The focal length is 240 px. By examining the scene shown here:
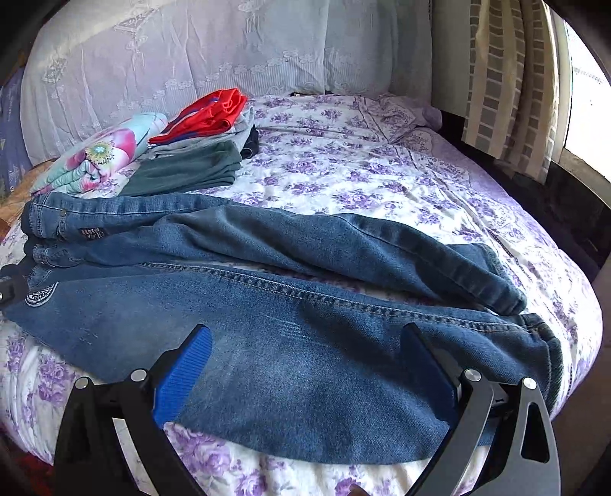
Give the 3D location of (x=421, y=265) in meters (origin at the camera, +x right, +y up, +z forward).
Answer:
(0.095, -0.005, 0.177)

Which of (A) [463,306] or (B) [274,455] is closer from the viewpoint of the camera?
(B) [274,455]

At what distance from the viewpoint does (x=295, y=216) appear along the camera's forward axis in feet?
0.657

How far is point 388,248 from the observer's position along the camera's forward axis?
0.185m

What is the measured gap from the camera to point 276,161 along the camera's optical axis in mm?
456

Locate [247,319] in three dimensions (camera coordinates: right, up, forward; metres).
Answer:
(-0.044, -0.045, 0.169)

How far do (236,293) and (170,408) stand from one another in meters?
0.124

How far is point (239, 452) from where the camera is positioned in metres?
0.101

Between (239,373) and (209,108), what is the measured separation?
519mm

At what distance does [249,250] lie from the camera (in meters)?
0.203

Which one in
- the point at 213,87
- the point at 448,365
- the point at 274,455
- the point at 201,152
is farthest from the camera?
the point at 213,87

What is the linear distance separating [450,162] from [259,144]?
536 mm

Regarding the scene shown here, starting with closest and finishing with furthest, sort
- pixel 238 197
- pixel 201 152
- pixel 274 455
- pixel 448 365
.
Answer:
pixel 448 365, pixel 274 455, pixel 238 197, pixel 201 152

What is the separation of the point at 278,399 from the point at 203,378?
1.99 inches

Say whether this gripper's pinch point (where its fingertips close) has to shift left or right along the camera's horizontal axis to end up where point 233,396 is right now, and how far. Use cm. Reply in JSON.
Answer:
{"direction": "left", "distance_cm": 4.6}

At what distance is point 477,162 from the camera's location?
19.99 inches

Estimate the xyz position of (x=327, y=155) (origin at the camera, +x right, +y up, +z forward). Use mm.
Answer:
(48, 238, 498)

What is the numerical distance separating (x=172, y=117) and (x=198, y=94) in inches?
5.45

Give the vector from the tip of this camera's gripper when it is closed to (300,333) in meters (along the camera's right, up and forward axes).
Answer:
(-0.006, -0.016, 0.035)

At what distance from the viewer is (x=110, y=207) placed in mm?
193

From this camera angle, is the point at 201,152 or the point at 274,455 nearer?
the point at 274,455

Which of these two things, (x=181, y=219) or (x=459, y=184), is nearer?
(x=181, y=219)

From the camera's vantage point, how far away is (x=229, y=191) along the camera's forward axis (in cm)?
33.9

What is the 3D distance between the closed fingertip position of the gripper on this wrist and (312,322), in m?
0.040

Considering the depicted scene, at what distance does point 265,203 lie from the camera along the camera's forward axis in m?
0.315

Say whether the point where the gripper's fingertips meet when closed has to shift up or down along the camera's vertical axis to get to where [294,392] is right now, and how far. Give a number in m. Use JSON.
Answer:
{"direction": "down", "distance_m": 0.046}

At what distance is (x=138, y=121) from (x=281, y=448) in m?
0.884
